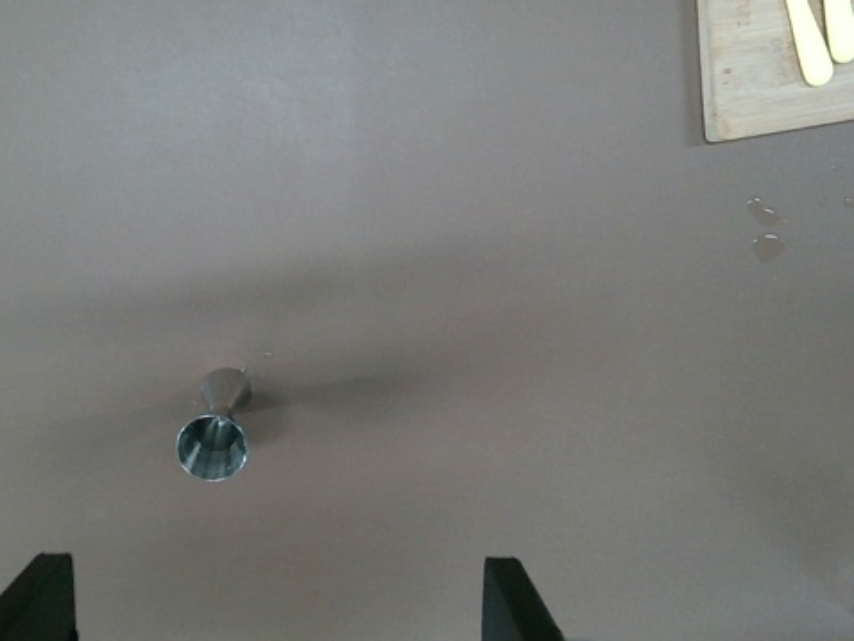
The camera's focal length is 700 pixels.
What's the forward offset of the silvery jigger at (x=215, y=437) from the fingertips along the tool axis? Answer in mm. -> 313 millimeters
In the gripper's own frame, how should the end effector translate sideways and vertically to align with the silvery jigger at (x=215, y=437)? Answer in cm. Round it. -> 7 centimeters left, then 6 centimeters down
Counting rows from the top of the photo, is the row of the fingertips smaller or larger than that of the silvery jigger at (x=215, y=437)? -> larger
